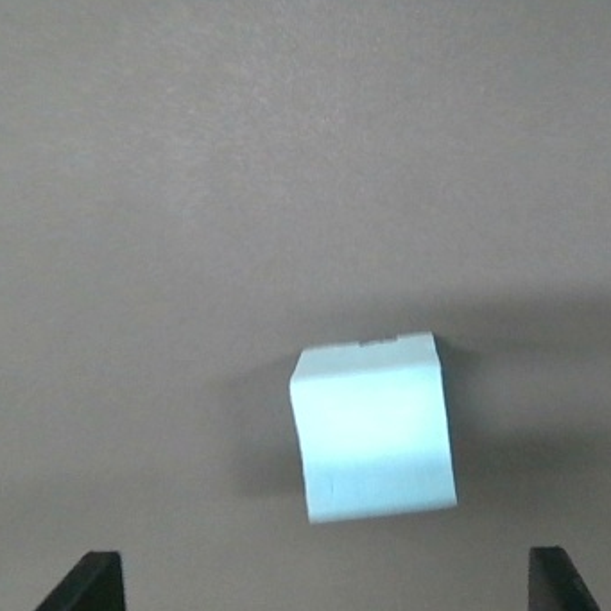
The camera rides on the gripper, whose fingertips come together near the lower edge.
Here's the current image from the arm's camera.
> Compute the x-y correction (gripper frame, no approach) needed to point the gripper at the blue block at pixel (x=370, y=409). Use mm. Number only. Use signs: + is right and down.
9, -22
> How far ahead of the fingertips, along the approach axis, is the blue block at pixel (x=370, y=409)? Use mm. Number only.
112
